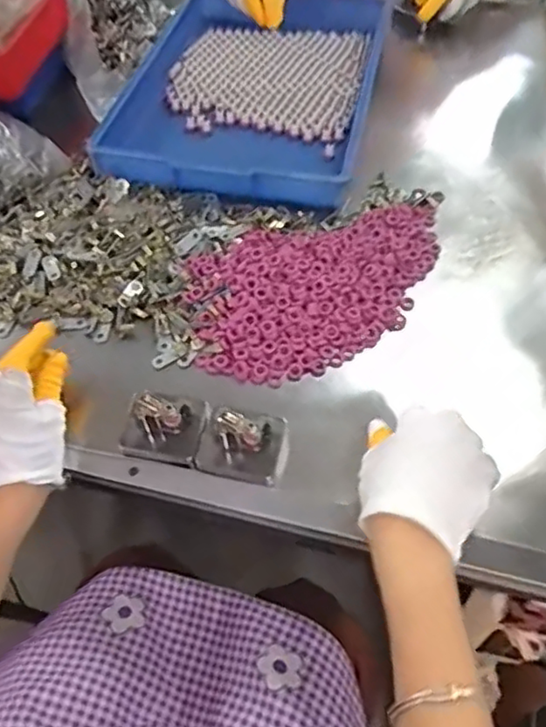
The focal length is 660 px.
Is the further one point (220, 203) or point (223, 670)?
point (220, 203)

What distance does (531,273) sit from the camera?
0.649 metres

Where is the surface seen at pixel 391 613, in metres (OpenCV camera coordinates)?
(0.072, 0.153, 0.408)

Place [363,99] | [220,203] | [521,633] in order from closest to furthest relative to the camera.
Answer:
[521,633] → [220,203] → [363,99]

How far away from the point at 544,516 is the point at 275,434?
0.209 meters

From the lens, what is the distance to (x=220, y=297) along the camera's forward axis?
595 mm

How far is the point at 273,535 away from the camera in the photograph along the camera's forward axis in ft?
2.935

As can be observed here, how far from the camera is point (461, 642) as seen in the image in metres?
0.394

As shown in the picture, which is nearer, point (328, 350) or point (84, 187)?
point (328, 350)

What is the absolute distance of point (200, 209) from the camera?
68.0 centimetres

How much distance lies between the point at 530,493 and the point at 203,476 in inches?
9.81

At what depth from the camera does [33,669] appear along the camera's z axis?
0.557 meters

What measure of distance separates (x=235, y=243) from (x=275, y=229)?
0.149 ft

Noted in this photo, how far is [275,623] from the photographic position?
1.943ft

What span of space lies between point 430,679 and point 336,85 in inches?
26.81

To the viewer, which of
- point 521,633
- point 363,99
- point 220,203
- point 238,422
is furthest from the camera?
point 363,99

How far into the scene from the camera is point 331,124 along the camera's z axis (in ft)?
2.525

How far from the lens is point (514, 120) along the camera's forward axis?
115.1 cm

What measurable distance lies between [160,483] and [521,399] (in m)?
0.307

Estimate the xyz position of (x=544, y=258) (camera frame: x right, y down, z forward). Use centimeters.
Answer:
(27.1, -10.5, 66.6)

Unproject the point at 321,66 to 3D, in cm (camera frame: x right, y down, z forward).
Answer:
(6.2, -38.6, 84.4)

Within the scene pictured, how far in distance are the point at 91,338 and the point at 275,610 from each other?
301 millimetres

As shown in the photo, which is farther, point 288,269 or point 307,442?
point 288,269
